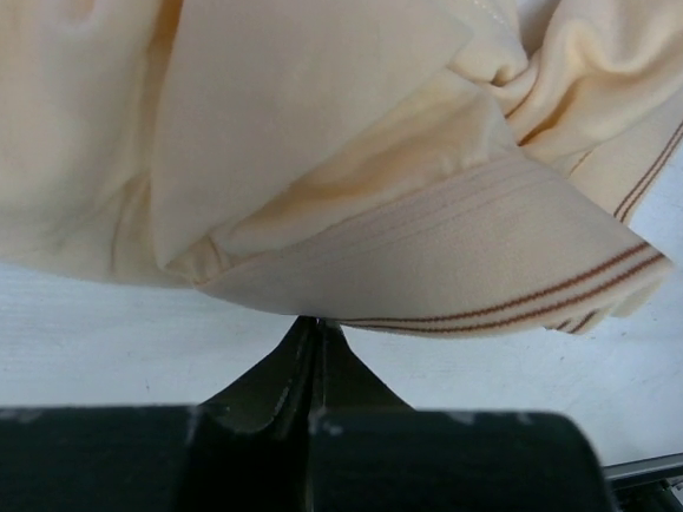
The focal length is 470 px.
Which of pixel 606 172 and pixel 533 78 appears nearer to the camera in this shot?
pixel 533 78

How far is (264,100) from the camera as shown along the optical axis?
3.35 inches

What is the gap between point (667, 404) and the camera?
0.383 meters

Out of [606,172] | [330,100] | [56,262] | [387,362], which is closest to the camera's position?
[330,100]

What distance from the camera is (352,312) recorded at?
0.109 m

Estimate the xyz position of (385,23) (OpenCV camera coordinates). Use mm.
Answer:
(8, -41, 81)

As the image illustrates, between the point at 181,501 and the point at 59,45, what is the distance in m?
0.075

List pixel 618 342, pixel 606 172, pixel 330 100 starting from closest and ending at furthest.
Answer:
pixel 330 100, pixel 606 172, pixel 618 342

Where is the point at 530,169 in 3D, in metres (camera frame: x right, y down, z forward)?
(0.040, -0.018, 0.099)

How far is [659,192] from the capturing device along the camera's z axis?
191mm

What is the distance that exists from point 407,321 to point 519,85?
63mm

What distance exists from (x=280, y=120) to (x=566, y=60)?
0.257 ft

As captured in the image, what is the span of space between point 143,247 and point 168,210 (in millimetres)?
18

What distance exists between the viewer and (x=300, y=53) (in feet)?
0.268

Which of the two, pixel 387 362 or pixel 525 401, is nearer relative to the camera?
pixel 387 362

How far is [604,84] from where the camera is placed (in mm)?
118

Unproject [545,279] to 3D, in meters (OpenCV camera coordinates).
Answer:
(0.042, 0.005, 0.095)

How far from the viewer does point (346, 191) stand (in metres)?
0.099

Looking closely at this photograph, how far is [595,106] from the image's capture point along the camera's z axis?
0.118 metres

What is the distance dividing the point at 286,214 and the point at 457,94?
0.044 metres

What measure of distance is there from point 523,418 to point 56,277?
137mm

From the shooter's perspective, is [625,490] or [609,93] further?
[625,490]

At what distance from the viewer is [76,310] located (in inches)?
5.52
